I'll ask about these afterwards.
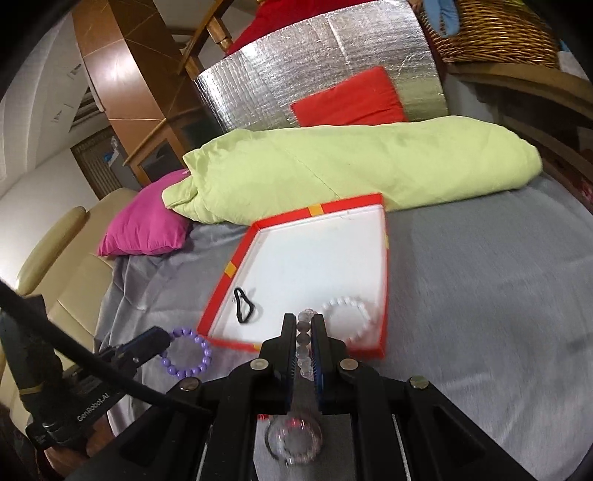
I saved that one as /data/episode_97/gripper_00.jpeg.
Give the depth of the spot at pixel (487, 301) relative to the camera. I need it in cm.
about 18.3 centimeters
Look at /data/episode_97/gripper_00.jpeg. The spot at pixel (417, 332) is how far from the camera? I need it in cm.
about 20.3 centimeters
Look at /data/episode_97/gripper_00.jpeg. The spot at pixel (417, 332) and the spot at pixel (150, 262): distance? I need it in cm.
about 74.8 centimeters
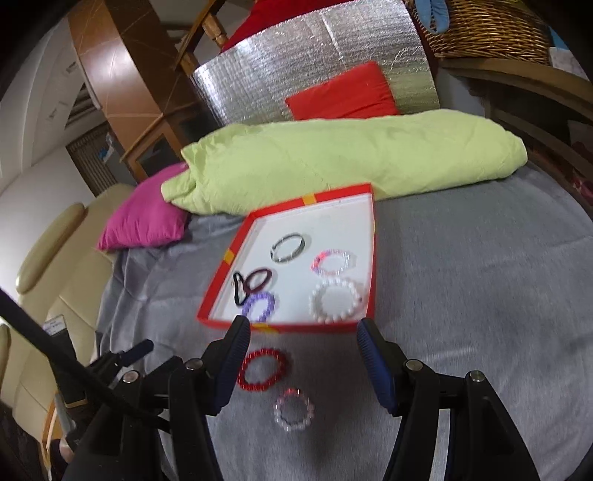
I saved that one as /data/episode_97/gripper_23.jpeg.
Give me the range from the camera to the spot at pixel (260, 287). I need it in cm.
about 33.4 centimeters
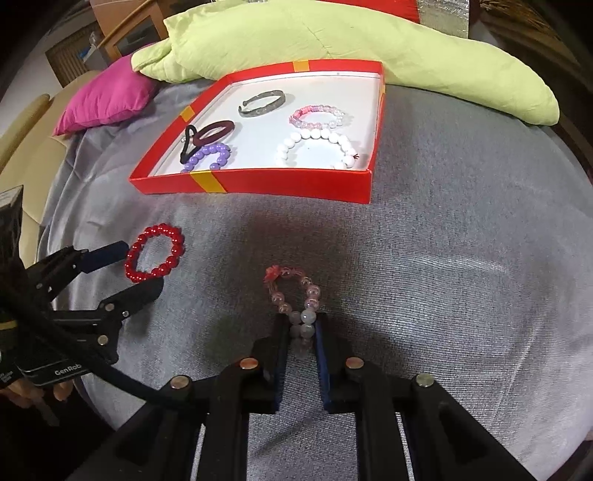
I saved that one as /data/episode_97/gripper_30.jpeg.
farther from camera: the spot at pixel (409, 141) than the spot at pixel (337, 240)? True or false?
true
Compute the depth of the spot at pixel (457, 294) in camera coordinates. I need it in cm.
about 11.2 centimeters
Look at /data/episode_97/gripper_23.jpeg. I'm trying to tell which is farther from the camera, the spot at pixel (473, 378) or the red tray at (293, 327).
the red tray at (293, 327)
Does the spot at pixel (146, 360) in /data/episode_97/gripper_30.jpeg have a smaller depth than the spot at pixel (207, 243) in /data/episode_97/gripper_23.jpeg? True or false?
true
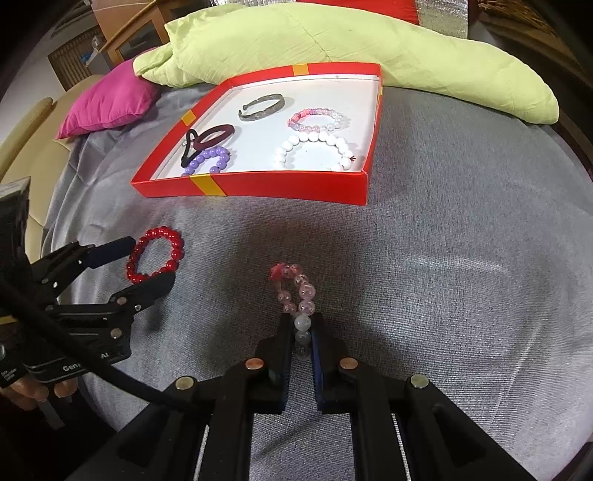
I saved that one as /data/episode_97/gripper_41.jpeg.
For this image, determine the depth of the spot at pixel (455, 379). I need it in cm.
about 9.1 centimeters
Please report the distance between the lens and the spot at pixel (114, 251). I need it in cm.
about 16.1 centimeters
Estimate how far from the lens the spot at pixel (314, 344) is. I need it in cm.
about 9.0 centimeters
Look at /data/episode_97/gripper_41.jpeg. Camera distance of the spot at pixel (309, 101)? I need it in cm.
about 23.2 centimeters
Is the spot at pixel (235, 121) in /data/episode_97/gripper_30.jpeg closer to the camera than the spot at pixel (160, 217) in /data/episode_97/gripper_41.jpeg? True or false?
false
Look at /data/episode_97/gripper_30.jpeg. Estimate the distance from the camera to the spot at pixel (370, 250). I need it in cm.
about 13.5 centimeters
